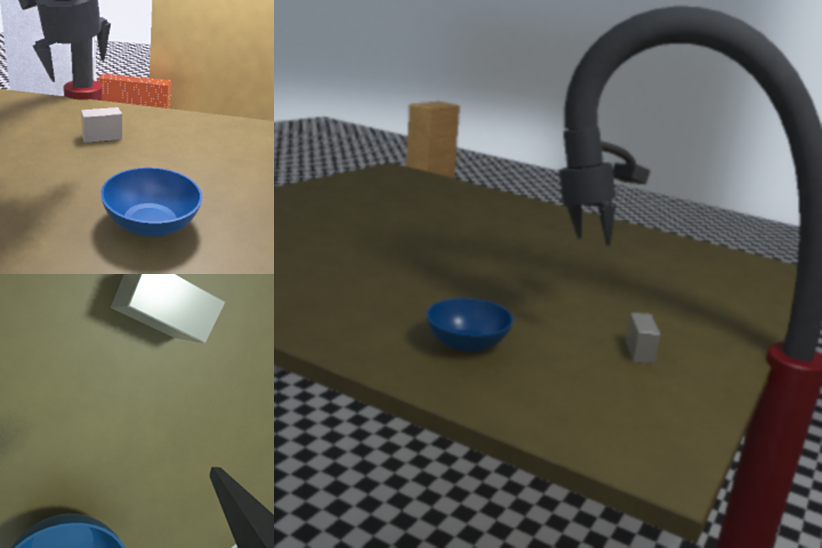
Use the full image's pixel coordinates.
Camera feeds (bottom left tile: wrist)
the block at (167, 303) horizontal side vs hand:
right
the block at (167, 303) depth from viewpoint:
189 mm
Wrist image vertical direction from the gripper axis for the block at (167, 303):
up
